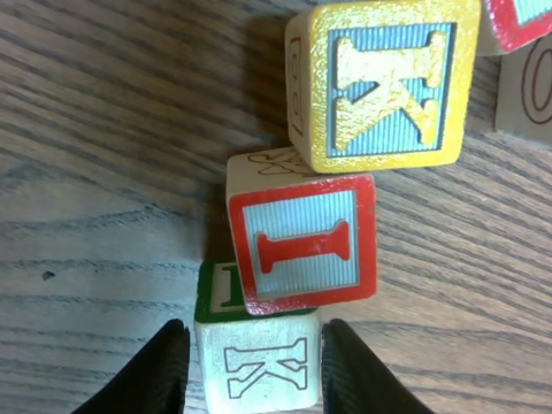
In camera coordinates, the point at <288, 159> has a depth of 9 centimeters.
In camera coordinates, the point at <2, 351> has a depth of 12 centimeters.
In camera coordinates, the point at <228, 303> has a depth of 9 centimeters.
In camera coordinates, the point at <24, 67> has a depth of 9 centimeters.
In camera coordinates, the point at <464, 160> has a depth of 11 centimeters.
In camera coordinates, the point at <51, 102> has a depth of 9 centimeters.
